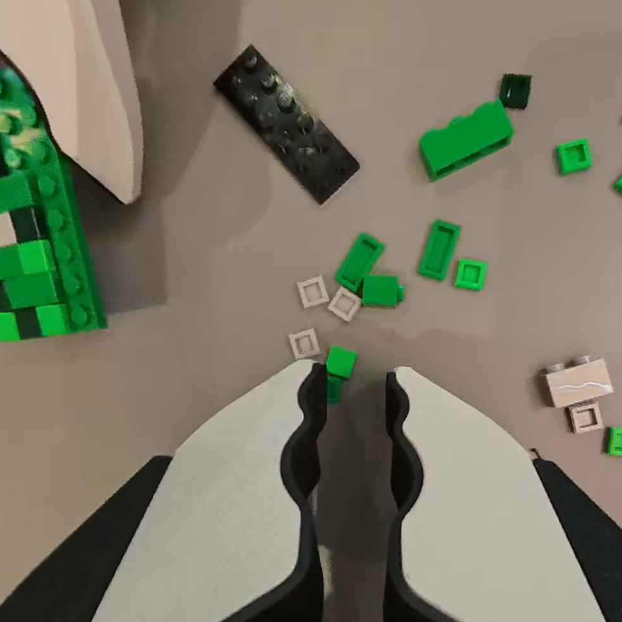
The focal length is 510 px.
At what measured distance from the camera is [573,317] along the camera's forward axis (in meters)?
0.144

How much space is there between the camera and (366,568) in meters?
0.144

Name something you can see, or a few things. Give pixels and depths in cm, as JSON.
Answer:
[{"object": "small green tile", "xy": [341, 363], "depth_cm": 15.2}]

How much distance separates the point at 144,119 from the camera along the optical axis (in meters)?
0.180

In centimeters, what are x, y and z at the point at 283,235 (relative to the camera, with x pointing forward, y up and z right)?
(16.5, 2.0, -0.7)

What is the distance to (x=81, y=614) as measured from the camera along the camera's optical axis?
0.206 feet

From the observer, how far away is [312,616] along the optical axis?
70mm

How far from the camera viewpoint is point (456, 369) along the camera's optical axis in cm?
14.8

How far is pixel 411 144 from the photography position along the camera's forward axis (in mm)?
162

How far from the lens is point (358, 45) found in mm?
169

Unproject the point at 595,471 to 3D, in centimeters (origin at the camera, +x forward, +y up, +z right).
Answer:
(13.6, -4.7, 8.3)
